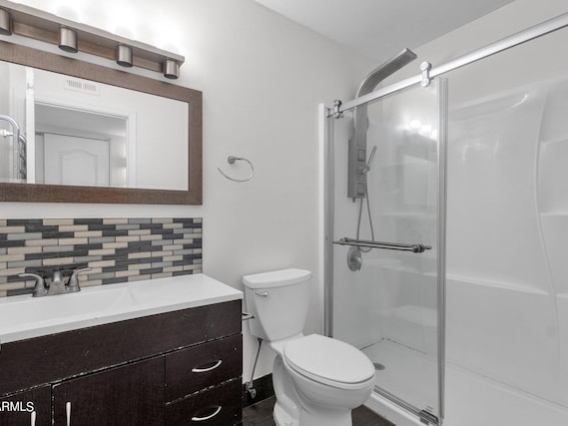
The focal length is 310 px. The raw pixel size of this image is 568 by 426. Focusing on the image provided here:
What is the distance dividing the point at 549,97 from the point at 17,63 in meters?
2.71

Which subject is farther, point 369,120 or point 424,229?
point 369,120

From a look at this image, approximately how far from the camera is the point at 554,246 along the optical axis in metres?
1.82

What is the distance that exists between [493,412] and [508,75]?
2085 mm

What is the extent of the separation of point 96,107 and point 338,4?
1.55m

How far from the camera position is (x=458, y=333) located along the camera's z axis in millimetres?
2202

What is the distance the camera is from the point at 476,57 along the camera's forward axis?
146cm

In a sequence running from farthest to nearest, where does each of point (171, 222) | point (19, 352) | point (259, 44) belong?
point (259, 44) → point (171, 222) → point (19, 352)

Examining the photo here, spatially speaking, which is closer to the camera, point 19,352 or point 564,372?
point 19,352

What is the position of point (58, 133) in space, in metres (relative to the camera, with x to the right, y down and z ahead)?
(-0.98, -0.35, 1.34)

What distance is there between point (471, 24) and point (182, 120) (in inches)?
84.1

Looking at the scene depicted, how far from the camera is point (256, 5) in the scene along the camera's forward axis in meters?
1.94

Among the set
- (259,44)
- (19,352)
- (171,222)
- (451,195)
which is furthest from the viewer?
(451,195)

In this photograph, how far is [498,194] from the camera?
6.76 ft

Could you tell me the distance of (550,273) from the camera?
1.82m

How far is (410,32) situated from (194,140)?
177cm

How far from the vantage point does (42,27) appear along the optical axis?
1.27 m

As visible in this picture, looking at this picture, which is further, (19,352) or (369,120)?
(369,120)

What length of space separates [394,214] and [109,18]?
182 cm

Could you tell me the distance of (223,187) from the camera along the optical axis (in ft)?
5.91

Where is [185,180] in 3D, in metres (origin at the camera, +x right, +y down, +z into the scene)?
(-0.53, -0.18, 1.66)

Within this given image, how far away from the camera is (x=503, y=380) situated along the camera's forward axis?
1954 millimetres

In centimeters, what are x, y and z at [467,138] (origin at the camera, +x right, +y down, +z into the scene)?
(130, -53, 220)
